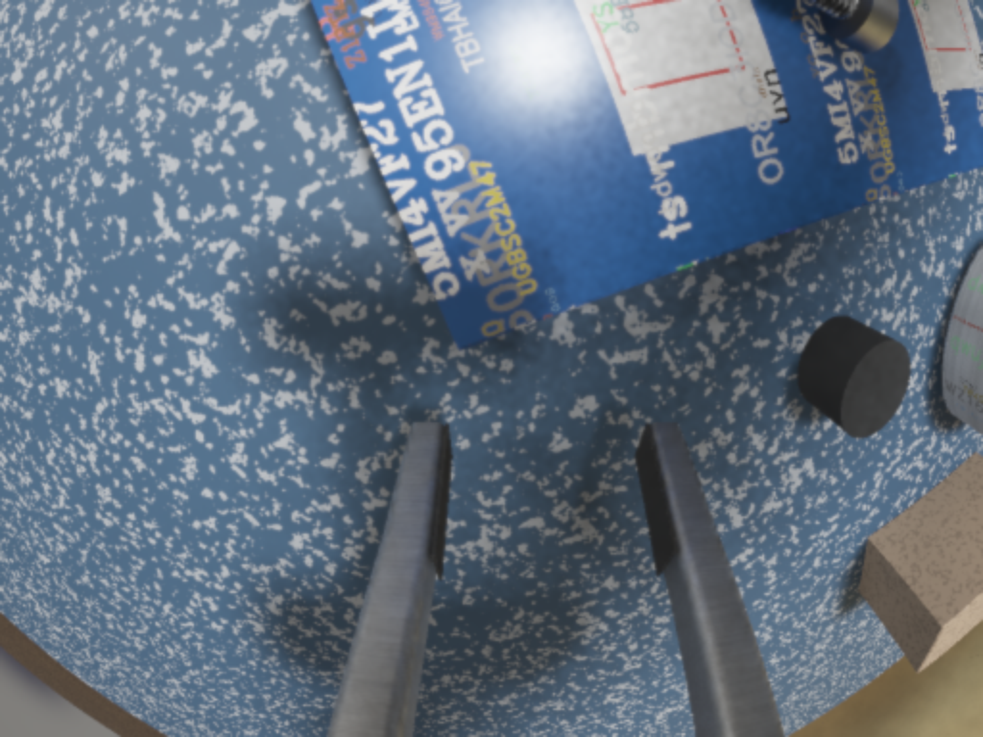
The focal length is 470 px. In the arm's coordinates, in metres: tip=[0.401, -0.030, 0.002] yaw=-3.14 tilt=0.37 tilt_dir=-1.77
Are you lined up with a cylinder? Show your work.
Cylinder: pixel (853, 375)
Going straight down, the gripper lands at: (534, 397)
Error right in the picture ≈ 0.086 m
Error up in the picture ≈ 0.014 m
Picture right, in the arm's axes = (cos(yaw), sin(yaw)) = (cos(-3.14), sin(-3.14)) = (-1.000, -0.002)
Picture up, in the arm's axes = (-sin(yaw), cos(yaw)) = (0.002, -1.000)
Move = error right × picture right + error up × picture up = 0.086 × (-1.000, -0.002) + 0.014 × (0.002, -1.000) = (-0.086, -0.014) m
Goal = tip + move = (0.401, -0.030) + (-0.086, -0.014) = (0.315, -0.044) m
Distance to move = √((-0.086)² + (-0.014)²) = 0.087 m
Lined up (within 0.02 m)? 0.087 ≥ 0.02, so no
